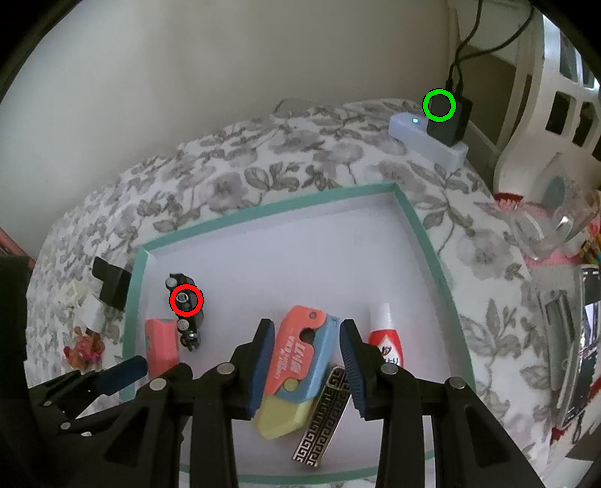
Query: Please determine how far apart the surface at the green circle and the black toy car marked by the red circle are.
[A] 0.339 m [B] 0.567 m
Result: [A]
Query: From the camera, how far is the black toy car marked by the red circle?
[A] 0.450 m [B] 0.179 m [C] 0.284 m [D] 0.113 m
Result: [B]
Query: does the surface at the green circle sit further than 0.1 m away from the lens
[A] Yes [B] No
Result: [A]
